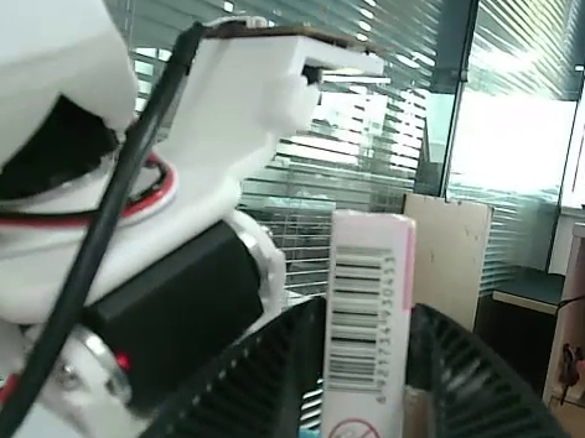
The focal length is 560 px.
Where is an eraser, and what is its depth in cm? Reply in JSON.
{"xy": [371, 271], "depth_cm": 12.0}
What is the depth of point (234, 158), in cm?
12.6
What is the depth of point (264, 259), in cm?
12.9
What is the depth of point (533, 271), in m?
1.806
